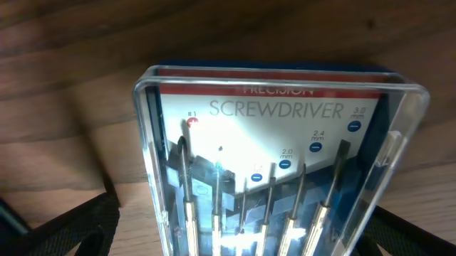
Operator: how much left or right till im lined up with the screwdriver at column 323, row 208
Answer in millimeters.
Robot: It comes to 39 millimeters right.
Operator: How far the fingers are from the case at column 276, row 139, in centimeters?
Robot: The gap is 4 centimeters.
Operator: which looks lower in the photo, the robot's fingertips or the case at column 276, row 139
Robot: In the photo, the robot's fingertips appear lower than the case at column 276, row 139.
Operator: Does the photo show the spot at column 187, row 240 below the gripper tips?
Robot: Yes.
